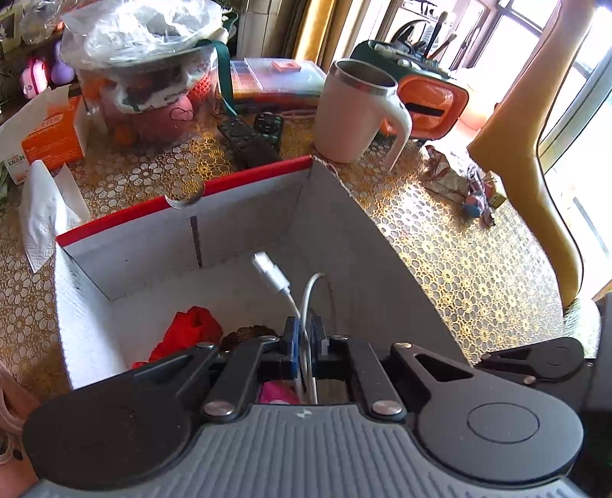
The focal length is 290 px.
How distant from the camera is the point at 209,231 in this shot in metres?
0.225

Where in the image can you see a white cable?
[306, 302]

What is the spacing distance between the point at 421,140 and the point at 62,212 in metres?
0.588

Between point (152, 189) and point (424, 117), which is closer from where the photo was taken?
point (152, 189)

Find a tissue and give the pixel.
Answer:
[41, 214]

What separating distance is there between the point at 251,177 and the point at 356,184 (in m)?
0.212

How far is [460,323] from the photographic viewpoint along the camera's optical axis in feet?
0.984

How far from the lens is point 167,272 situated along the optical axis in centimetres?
23.8

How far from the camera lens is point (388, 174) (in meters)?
0.408

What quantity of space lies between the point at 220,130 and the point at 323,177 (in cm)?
21.8

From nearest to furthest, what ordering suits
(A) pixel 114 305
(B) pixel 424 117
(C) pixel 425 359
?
(C) pixel 425 359 < (A) pixel 114 305 < (B) pixel 424 117

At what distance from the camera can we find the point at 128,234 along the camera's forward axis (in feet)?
0.568

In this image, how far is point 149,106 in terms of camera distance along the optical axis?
27.7cm

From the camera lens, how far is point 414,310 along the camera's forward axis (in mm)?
193

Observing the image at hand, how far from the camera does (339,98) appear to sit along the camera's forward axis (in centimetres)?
31.0

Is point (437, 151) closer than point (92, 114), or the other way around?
point (92, 114)

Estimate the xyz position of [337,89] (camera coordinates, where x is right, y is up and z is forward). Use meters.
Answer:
(0.042, 0.199, 0.303)

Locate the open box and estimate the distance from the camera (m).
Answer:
(336, 214), 0.232 m

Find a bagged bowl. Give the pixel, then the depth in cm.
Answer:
[145,58], 21.0 cm

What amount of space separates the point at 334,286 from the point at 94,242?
205 mm

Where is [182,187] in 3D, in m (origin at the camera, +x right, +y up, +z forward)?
(-0.143, 0.079, 0.313)
